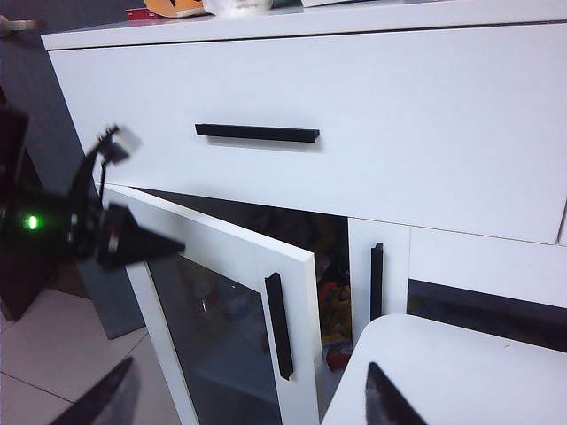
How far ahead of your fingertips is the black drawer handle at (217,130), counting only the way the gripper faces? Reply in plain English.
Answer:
Measured along the approach axis, the fingertips are short of the black drawer handle at (217,130) by 367 millimeters.
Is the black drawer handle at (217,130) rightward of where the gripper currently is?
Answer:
No.
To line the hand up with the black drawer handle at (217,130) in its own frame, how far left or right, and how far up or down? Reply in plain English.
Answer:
The sideways and vertical offset from the gripper's axis to the black drawer handle at (217,130) is 78 millimeters to the left and 77 millimeters down.
